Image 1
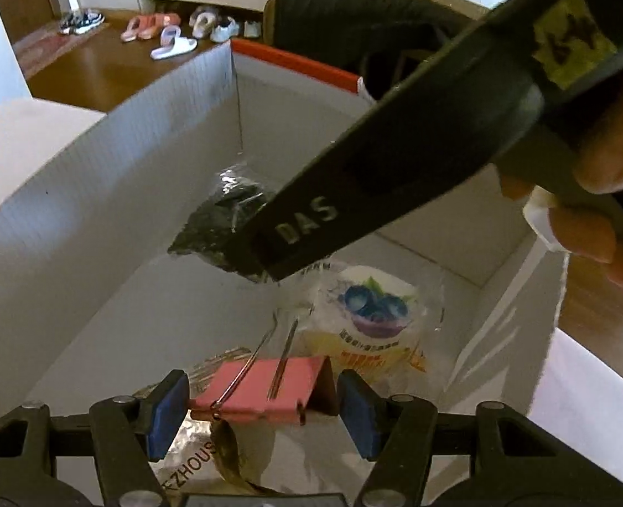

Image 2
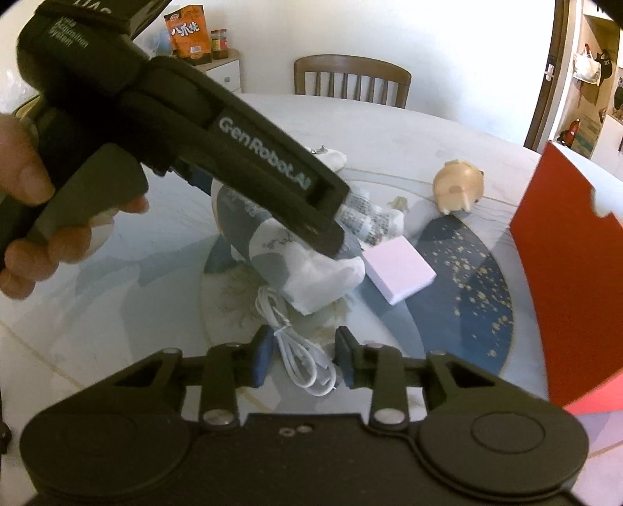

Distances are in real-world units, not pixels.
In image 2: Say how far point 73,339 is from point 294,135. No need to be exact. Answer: ~354 mm.
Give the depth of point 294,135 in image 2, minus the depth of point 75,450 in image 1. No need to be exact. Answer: 292 mm.
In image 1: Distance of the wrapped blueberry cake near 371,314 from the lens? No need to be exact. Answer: ~195 mm.
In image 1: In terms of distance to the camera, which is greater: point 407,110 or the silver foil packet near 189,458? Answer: The silver foil packet near 189,458.
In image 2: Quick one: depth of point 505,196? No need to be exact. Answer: ~298 mm.
